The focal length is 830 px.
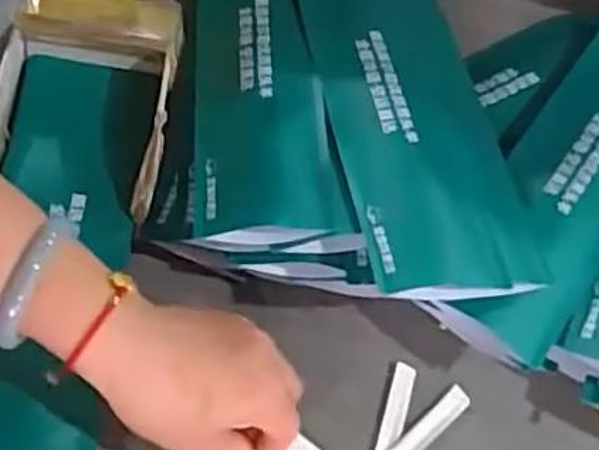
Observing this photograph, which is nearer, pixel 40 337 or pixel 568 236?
pixel 40 337

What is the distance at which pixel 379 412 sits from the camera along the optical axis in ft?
1.628

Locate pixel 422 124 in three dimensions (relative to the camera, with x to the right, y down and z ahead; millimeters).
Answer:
(75, -62, 517)

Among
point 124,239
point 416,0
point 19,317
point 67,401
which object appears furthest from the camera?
point 416,0

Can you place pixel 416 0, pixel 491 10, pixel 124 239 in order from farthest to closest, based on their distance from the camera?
pixel 491 10
pixel 416 0
pixel 124 239

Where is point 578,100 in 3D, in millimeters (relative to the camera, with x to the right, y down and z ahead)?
(183, -83, 565)

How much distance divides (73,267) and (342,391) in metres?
0.189

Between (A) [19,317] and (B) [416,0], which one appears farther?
(B) [416,0]

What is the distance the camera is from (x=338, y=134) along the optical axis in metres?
0.504

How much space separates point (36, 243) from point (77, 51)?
18.4 centimetres

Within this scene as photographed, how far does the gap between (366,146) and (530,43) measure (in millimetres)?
181

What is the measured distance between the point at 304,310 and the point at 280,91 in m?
0.134

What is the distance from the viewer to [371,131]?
503 millimetres

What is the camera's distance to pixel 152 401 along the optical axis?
392 millimetres

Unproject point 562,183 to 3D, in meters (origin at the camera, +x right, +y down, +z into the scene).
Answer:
(0.159, -0.026, 0.526)

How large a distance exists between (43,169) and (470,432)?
0.966 feet

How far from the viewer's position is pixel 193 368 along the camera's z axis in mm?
392

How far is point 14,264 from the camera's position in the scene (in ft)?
1.246

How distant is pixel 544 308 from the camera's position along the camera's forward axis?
1.596ft

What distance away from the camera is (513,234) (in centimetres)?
50.0

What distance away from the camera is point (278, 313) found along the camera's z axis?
50.8 centimetres

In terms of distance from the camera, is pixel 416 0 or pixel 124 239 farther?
pixel 416 0

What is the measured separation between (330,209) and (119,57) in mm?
178
